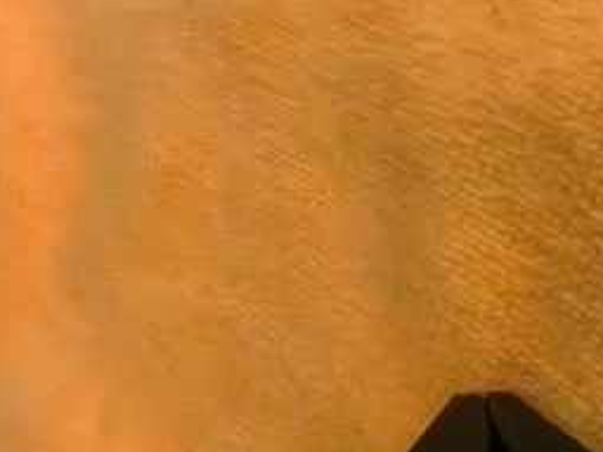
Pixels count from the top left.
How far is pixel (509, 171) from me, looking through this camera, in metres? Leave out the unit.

0.100

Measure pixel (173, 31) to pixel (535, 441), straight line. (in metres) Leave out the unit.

0.101

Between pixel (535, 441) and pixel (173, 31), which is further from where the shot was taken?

pixel (173, 31)

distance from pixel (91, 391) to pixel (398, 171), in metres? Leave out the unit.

0.079

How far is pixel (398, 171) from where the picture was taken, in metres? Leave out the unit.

0.113

